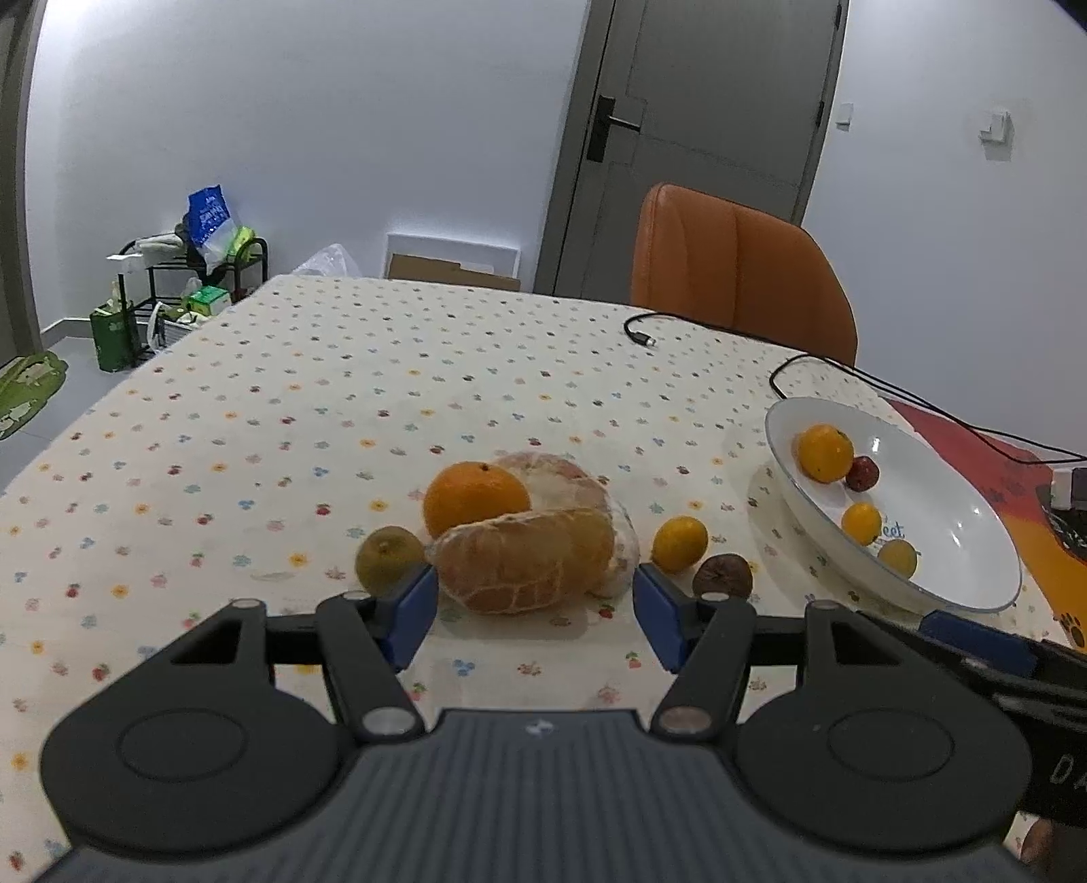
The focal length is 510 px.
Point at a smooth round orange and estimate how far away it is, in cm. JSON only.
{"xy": [476, 500], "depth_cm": 19.6}
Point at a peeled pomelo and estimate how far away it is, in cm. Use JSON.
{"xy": [527, 568], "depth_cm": 17.8}
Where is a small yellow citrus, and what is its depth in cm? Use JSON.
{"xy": [680, 542], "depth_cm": 21.3}
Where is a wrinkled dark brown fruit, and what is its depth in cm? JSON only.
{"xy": [722, 576], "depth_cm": 19.6}
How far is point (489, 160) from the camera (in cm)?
144.9
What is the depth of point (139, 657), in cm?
12.8
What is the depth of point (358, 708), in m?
0.061
